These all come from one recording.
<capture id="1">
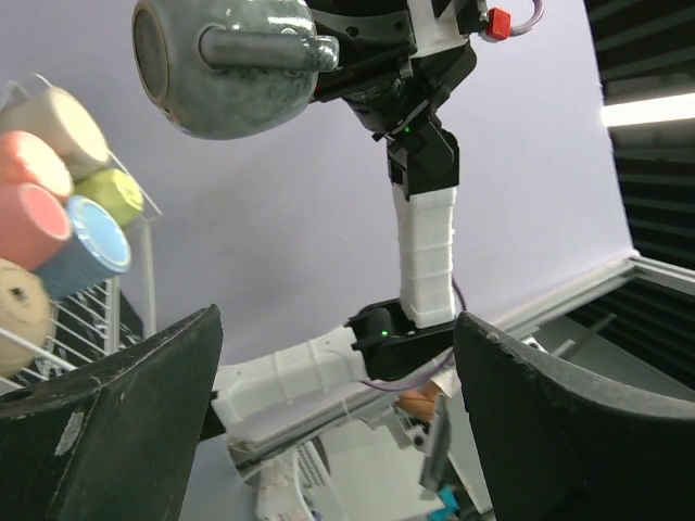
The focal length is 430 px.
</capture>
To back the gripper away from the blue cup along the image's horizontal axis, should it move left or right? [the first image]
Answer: right
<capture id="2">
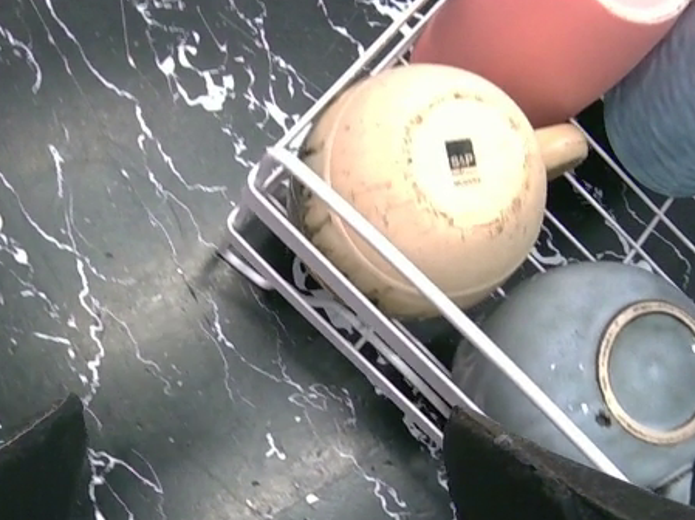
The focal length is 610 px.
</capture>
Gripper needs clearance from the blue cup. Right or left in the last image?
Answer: left
